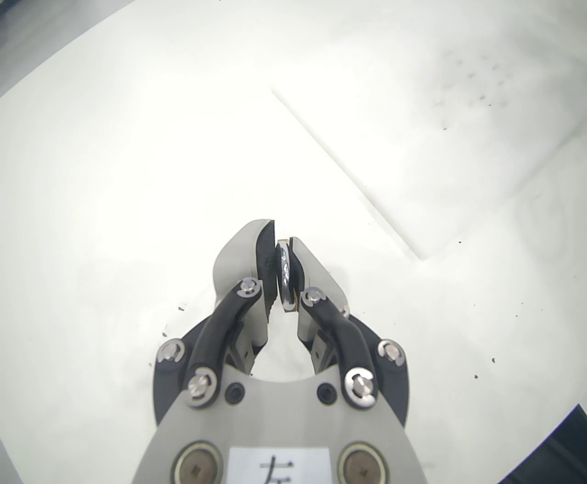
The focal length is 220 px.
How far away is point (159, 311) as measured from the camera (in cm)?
17.6

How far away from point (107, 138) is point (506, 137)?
36.6 cm

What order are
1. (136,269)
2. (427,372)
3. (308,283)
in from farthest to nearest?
(136,269)
(427,372)
(308,283)

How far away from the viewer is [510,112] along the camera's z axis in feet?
0.59

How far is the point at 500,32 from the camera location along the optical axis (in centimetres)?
19.2

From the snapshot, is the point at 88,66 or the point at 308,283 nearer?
the point at 308,283

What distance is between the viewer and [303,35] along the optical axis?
20.4 cm

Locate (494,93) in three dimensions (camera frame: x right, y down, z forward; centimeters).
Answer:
(19.3, -13.7, 18.3)

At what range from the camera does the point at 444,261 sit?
0.17 metres

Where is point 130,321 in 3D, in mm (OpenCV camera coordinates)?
(-128, 65, 176)

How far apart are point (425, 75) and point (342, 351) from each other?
0.25m

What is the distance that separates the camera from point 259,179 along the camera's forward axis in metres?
0.18

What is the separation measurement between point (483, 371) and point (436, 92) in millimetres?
237

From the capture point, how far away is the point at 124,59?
0.21 meters

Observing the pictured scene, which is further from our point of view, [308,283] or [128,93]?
[128,93]

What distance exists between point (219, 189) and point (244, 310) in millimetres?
133

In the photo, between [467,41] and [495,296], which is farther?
[467,41]

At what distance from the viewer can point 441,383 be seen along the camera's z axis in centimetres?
15.8

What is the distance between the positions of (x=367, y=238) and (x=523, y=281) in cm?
13.3

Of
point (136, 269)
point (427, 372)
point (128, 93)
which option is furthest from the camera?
point (128, 93)

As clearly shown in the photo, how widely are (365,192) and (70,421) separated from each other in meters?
0.32

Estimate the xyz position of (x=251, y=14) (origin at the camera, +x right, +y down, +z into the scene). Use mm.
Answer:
(-36, -236, 212)

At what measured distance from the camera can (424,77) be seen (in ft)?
0.62
